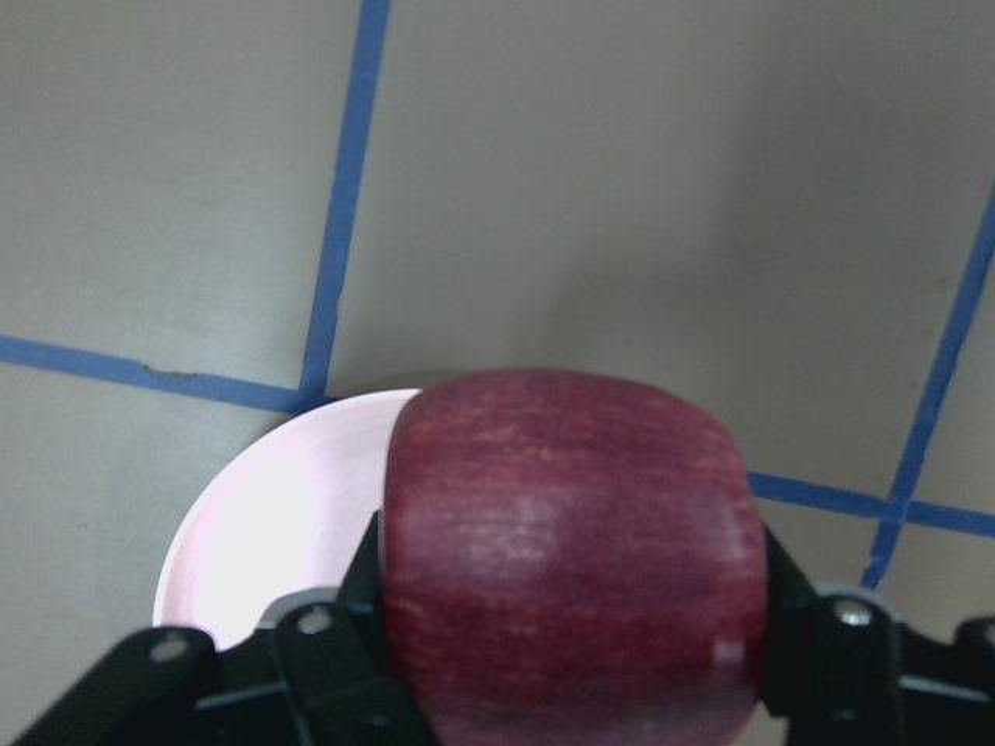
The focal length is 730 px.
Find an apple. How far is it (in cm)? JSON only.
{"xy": [576, 571], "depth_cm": 11.3}
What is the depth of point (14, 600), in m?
0.292
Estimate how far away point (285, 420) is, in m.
0.281
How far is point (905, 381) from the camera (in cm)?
29.0
